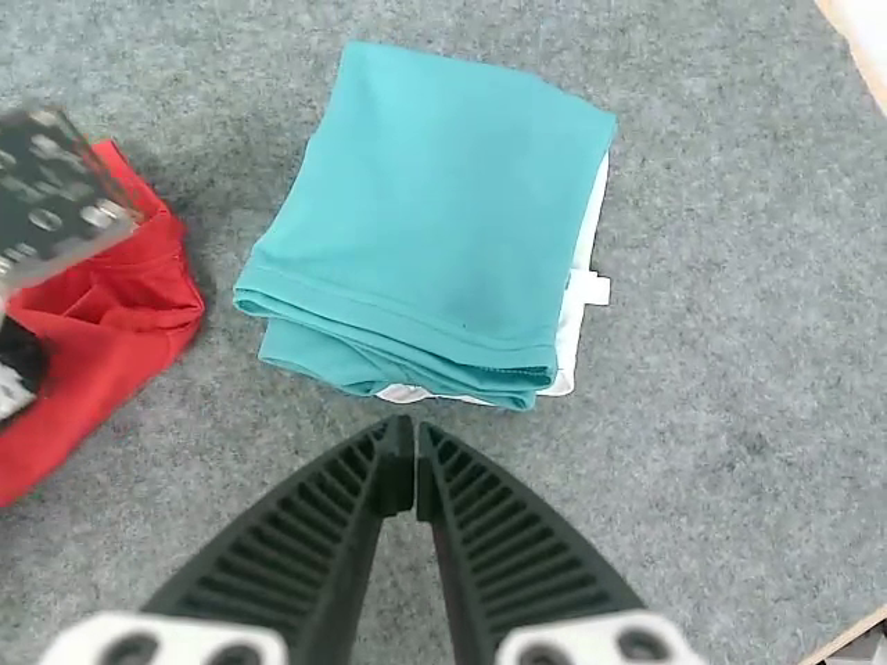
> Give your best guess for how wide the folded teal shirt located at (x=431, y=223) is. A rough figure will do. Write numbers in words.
sixteen centimetres
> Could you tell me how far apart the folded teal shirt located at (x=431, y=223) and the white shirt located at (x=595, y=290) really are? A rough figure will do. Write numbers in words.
nine centimetres
